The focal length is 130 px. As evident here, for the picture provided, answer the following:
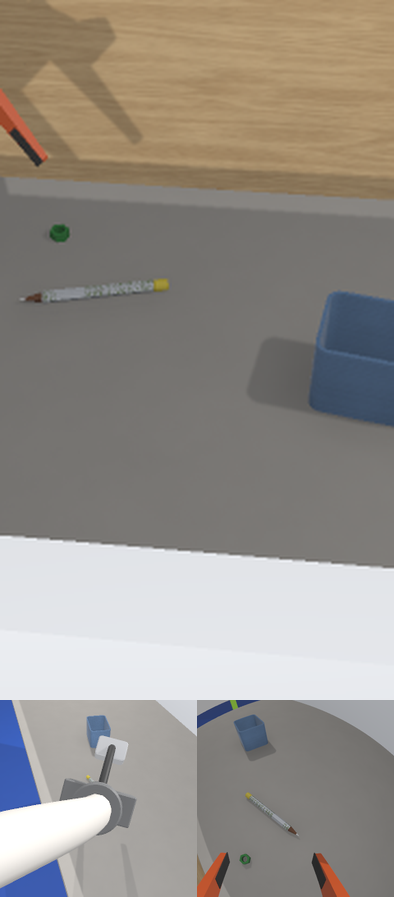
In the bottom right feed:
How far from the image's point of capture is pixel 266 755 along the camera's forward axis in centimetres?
31.1

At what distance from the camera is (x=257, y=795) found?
0.248 m

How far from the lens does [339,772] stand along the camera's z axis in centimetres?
28.8

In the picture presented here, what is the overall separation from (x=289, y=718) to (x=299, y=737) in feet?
0.477

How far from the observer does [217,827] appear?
210mm

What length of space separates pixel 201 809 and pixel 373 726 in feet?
2.091

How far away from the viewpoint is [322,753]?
32.0cm

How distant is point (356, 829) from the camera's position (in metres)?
0.219

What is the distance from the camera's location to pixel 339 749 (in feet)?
1.091

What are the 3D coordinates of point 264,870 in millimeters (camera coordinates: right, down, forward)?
(-46, 116, 177)

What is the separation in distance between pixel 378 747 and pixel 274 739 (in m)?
0.351

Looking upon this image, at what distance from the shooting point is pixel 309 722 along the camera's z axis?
1.357 feet

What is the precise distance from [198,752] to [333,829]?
478mm

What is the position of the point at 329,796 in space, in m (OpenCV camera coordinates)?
(0.068, -0.005, 0.253)

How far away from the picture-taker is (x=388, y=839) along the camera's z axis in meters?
0.208

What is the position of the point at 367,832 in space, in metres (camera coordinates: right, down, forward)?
(0.143, 0.060, 0.216)
